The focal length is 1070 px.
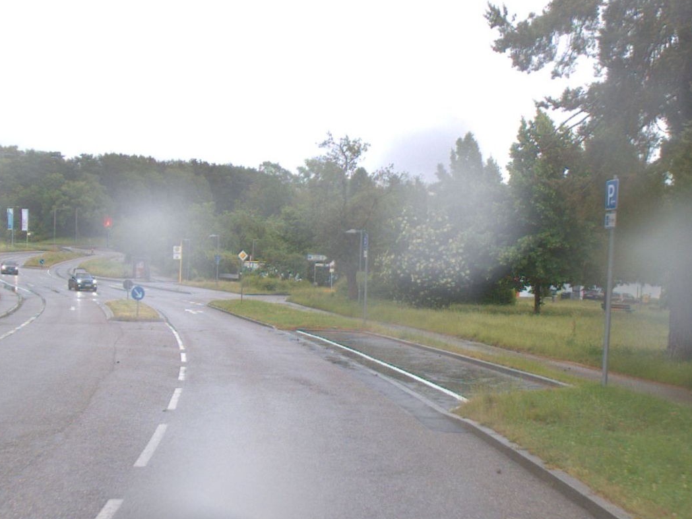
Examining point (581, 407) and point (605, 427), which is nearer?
point (605, 427)

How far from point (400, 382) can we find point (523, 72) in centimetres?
825

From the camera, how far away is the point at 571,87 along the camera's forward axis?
2429 centimetres

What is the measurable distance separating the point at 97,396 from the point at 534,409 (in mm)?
6486

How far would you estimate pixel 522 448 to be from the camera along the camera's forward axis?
9.85 meters

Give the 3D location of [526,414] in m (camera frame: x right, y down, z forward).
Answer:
(2.04, 1.66, 11.96)

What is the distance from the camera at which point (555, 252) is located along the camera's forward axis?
49.8 metres

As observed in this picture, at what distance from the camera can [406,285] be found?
167 feet

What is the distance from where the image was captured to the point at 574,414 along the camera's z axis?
39.6 feet

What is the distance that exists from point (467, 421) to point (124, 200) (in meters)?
35.5

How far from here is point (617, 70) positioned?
23.0m

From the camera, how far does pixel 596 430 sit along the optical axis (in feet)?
36.6

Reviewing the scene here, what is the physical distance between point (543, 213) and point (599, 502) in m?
42.2

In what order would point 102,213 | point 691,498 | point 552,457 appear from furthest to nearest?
point 102,213, point 552,457, point 691,498

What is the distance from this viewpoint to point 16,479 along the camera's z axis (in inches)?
344

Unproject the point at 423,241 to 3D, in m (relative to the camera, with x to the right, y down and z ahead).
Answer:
(3.61, -0.78, 49.28)

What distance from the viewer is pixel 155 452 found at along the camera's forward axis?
33.5ft

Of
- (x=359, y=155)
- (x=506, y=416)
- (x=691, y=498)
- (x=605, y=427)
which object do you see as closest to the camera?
(x=691, y=498)

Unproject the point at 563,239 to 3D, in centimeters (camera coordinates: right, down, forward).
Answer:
(998, -91, 4900)

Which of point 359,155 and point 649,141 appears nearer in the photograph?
point 649,141

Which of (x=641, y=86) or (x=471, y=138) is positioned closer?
(x=641, y=86)

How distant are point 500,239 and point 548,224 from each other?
9.71ft

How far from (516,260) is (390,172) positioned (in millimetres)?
10766
